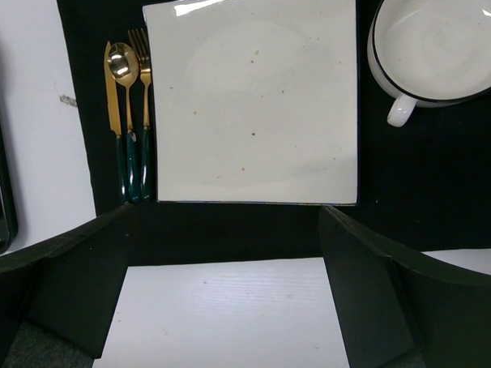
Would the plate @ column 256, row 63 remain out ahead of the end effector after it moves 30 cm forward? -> no
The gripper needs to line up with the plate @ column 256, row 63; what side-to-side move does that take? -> Should be 0.9 in right.
